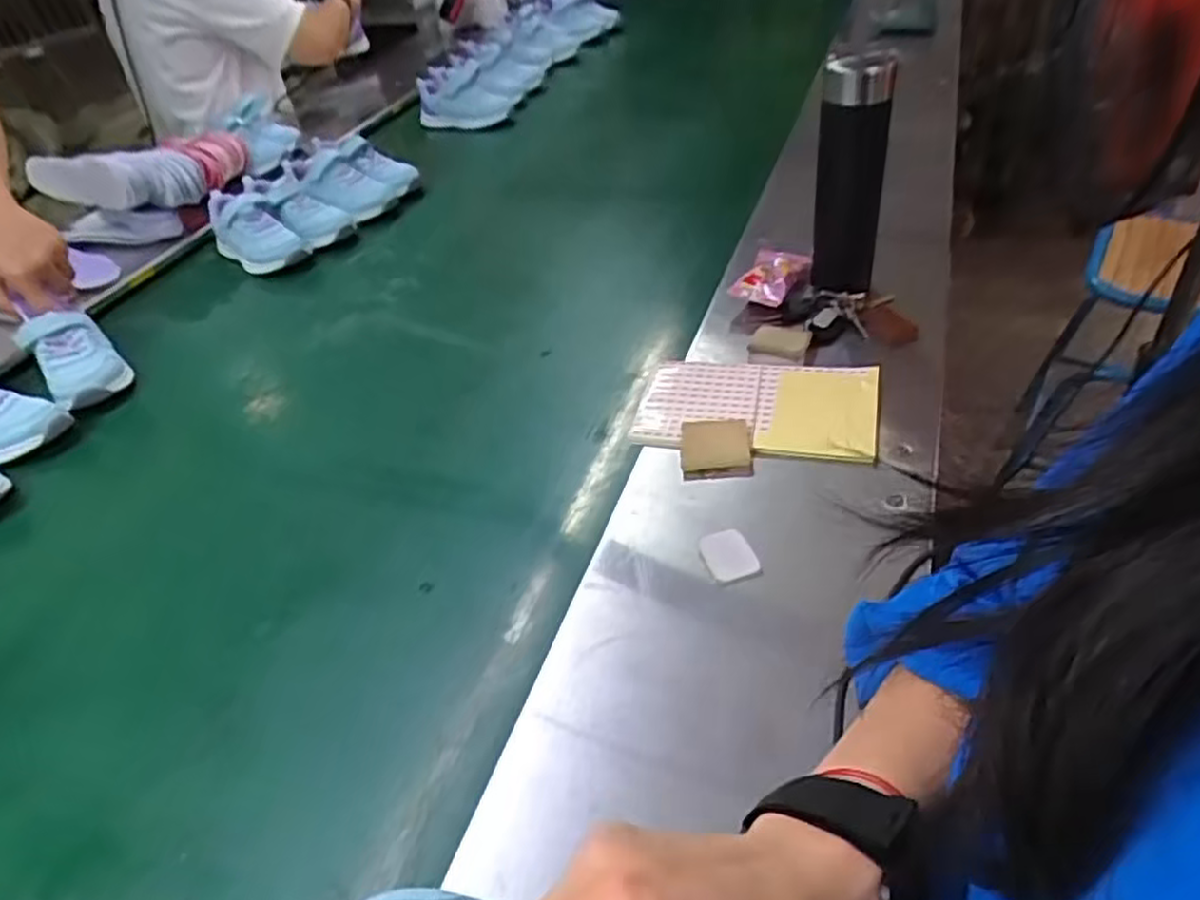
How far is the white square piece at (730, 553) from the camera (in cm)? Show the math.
Opposite edges: (719, 531), (739, 581)
Real size ≈ 4.0 cm
Size in pixels = sqrt((739 - 719)^2 + (581 - 531)^2) = 54 px
Focal length ≈ 750 px
Distance = focal length * real size / size in pixels = 750 * 4.0 / 54 = 55.6 cm
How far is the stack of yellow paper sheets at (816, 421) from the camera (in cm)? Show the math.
Opposite edges: (755, 434), (877, 434)
Real size ≈ 10.8 cm
Size in pixels = 877 - 755 = 122 px
Distance = focal length * real size / size in pixels = 750 * 10.8 / 122 = 66.4 cm
